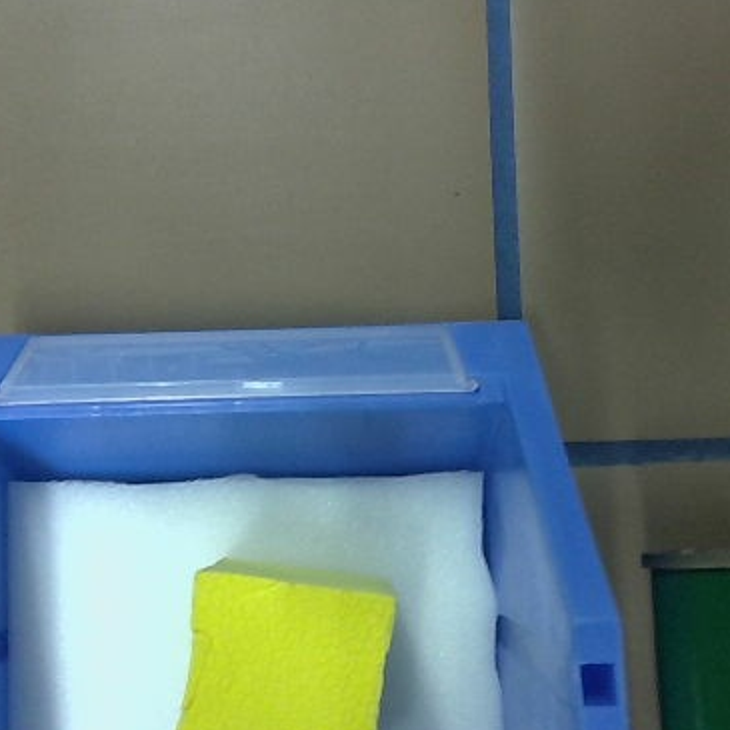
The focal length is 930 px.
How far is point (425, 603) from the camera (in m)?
0.329
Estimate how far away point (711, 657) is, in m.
0.289
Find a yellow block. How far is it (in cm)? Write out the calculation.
Position in the image: (285, 685)
Opposite edges: (191, 671), (381, 696)
Size in the image = √((381 - 191)² + (696 - 671)²) = 192 px
True size ≈ 5.5 cm
Depth = focal length × true size / size in the image = 930 × 5.5 / 192 = 26.6 cm
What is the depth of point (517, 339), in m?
0.314
